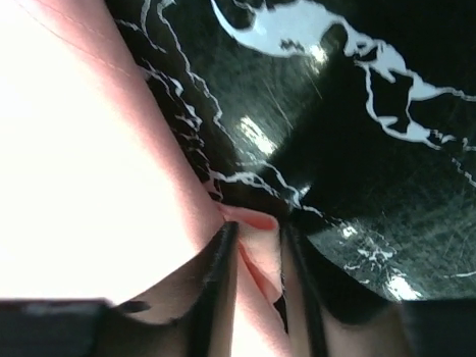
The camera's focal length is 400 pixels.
Where does the cloth at 70,197 sit laterally compared with the fingertips in m? A rough figure will do. 0.09 m to the left
What distance along the pointing axis separates the jaws from the cloth at 70,197 in m? A rough figure will do. 0.03 m
